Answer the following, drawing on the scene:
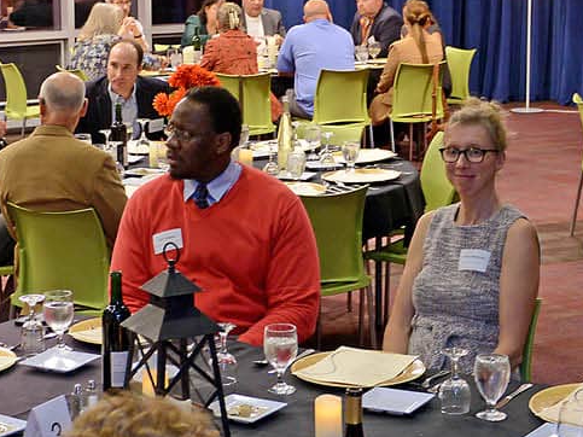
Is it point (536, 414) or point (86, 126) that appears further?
point (86, 126)

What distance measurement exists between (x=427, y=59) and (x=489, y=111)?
7103 millimetres

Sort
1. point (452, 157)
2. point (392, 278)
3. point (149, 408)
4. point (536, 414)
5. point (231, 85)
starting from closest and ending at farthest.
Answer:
1. point (149, 408)
2. point (536, 414)
3. point (452, 157)
4. point (392, 278)
5. point (231, 85)

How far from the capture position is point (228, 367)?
3.66 metres

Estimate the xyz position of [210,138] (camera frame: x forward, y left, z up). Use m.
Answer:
(4.49, 0.22, 0.21)

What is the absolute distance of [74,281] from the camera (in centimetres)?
556

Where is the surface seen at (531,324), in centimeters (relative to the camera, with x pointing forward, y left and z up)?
(417, -59, -26)

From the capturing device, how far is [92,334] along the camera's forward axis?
4007 mm

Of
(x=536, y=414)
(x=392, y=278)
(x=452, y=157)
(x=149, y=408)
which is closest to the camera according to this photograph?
(x=149, y=408)

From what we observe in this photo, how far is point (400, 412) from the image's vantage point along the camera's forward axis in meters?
3.35

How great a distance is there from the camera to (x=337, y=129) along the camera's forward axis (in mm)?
8956

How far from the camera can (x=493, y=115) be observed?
4.32 m

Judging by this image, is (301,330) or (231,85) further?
(231,85)

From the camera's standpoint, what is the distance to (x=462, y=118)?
4.30m

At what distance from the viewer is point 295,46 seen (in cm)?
1072

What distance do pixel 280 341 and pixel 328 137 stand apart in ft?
13.1

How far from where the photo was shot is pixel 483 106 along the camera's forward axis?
173 inches

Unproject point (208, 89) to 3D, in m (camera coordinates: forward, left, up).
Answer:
(4.59, 0.23, 0.35)

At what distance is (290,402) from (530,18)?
11705 millimetres

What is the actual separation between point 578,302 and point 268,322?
321cm

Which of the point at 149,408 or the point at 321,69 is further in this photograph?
the point at 321,69

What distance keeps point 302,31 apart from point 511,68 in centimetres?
530

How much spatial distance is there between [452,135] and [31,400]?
1351mm
